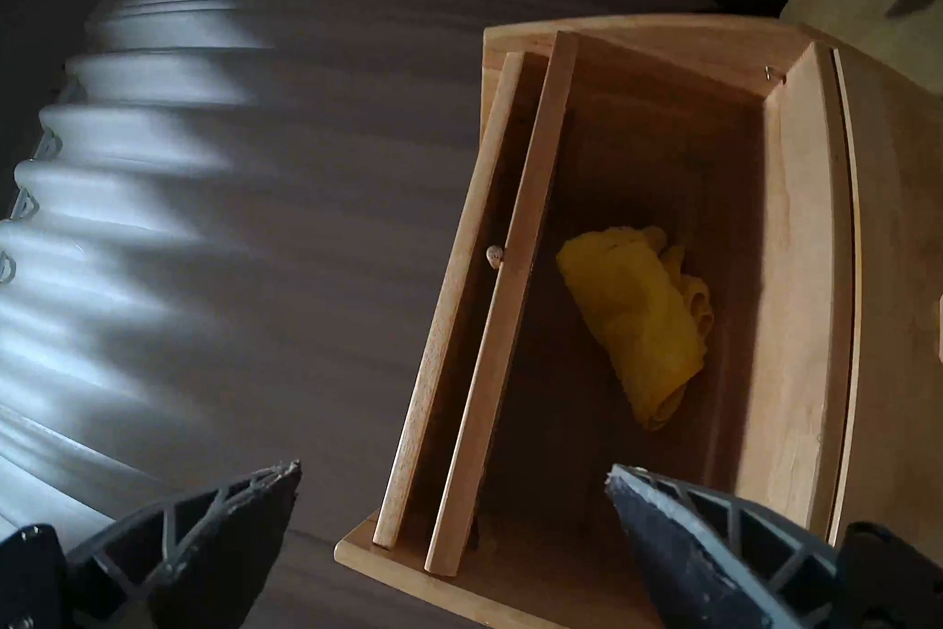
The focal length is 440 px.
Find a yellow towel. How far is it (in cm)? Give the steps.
Position in the image: (648, 313)
Endpoints: (607, 230), (686, 382)
Span in pixels = sqrt((686 - 607)^2 + (382 - 230)^2) = 171 px
Real span ≈ 14.2 cm
Distance = focal length * real span / span in pixels = 440 * 14.2 / 171 = 36.5 cm
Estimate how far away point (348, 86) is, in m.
1.217
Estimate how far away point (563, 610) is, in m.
0.233
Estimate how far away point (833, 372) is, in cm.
20.1
